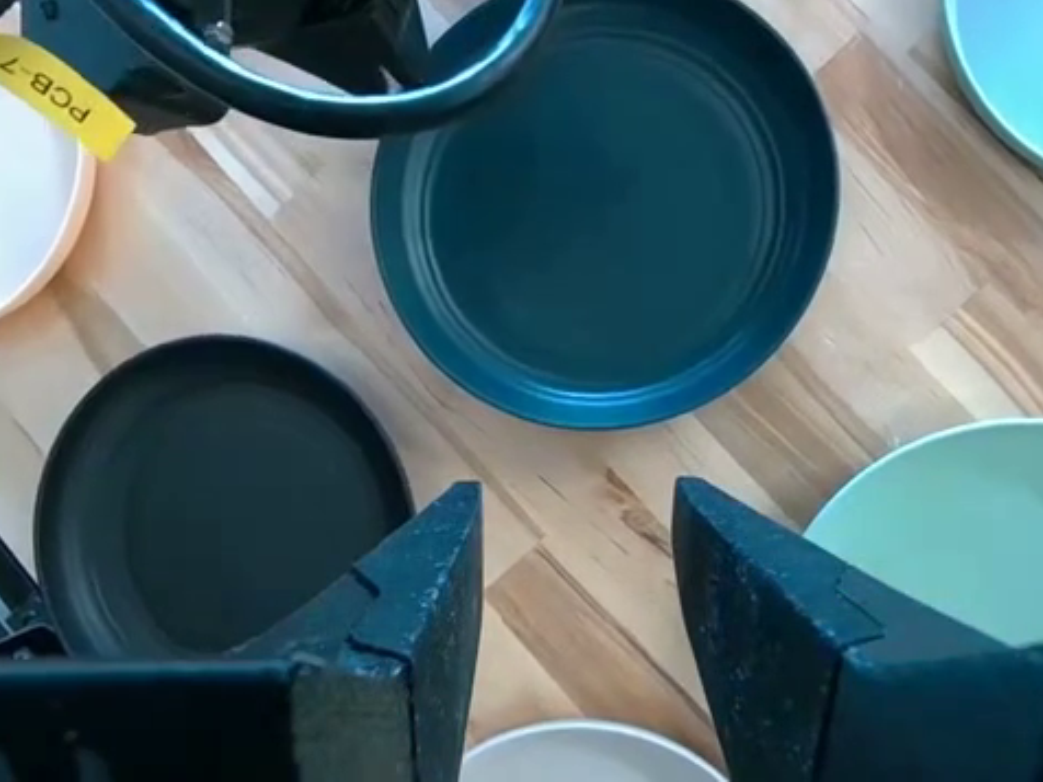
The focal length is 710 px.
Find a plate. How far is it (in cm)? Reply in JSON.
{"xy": [612, 202], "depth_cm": 32.4}
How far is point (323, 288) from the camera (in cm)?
35.3
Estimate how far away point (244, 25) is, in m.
0.240
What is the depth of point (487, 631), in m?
0.341
